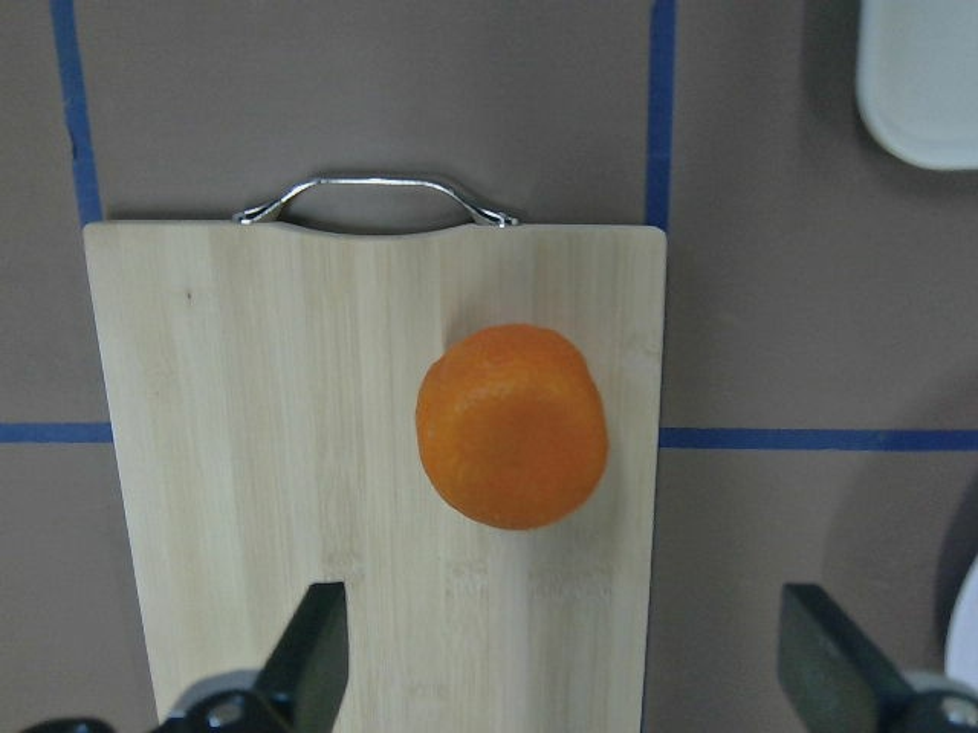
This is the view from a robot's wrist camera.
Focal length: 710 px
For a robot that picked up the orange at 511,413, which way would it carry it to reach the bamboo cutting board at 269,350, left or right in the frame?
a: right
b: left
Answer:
b
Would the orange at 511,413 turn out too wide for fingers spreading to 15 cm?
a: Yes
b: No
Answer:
b
